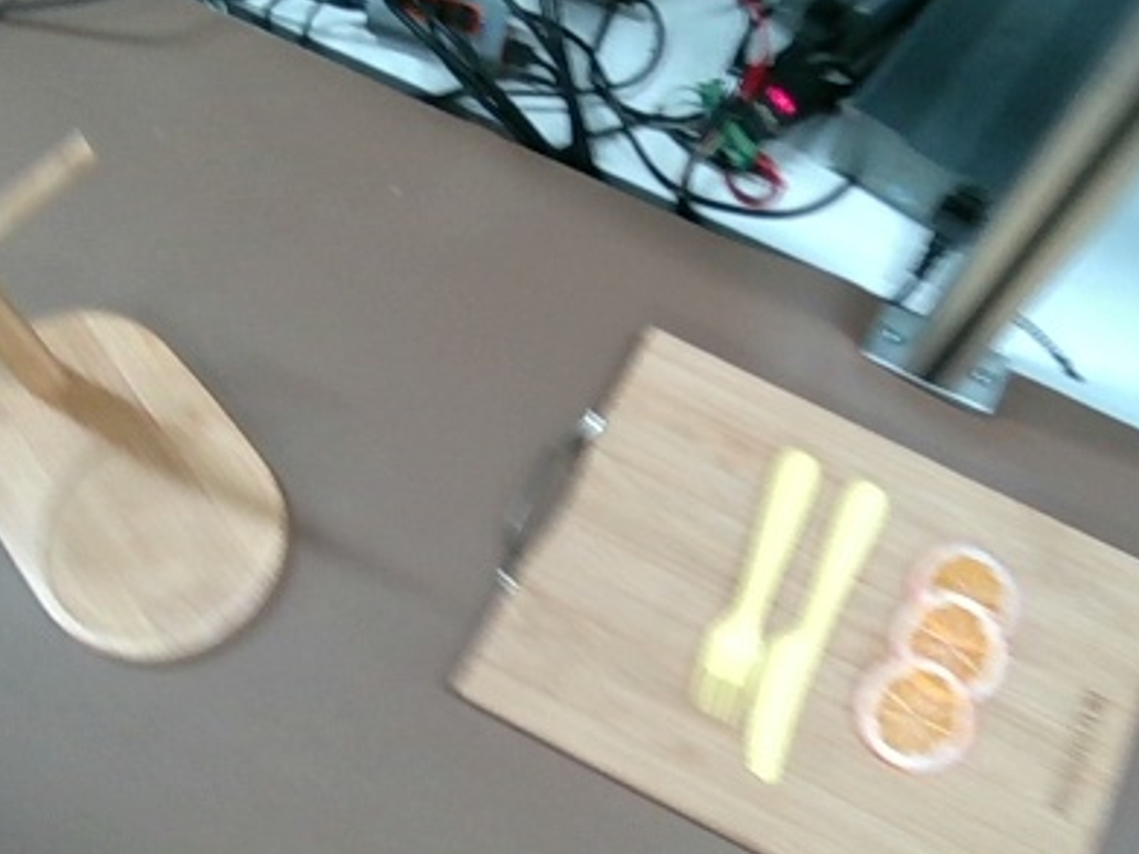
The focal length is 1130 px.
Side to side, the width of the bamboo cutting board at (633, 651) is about 33 centimeters.
